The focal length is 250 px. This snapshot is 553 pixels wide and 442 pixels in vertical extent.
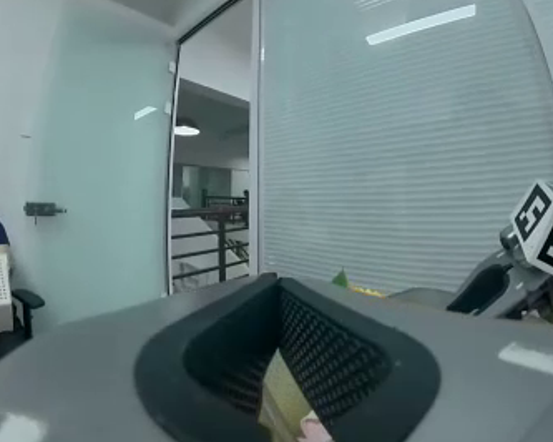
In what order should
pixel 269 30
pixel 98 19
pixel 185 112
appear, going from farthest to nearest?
pixel 185 112 > pixel 98 19 > pixel 269 30

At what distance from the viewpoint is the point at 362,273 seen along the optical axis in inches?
35.03

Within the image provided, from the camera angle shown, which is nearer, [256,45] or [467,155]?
[467,155]

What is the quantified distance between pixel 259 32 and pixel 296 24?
0.776 ft

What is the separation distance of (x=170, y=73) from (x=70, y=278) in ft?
5.418

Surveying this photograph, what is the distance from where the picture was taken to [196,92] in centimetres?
211.1

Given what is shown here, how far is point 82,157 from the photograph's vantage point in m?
1.324

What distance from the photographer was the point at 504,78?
0.513 m

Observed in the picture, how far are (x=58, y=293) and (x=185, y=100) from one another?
184.5cm

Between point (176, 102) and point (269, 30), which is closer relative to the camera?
point (269, 30)

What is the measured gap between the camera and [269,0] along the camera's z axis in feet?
3.268

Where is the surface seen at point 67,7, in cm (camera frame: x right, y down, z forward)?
(-145.6, -132.8, 97.6)

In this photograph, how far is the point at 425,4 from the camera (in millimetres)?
587

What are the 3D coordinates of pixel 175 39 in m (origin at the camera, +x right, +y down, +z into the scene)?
(-0.869, -1.472, 1.629)

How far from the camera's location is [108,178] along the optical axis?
1478 millimetres

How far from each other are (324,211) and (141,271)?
1452 millimetres

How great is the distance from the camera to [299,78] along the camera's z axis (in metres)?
0.953

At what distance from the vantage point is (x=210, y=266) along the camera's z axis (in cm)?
254.8

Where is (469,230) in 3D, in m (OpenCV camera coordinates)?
(0.571, 0.056, 0.659)

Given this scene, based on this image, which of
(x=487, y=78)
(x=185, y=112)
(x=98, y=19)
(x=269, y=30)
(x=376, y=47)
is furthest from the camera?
(x=185, y=112)

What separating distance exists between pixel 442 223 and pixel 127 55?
6.918ft

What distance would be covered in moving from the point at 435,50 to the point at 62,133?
1969mm

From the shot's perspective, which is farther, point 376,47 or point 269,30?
point 269,30
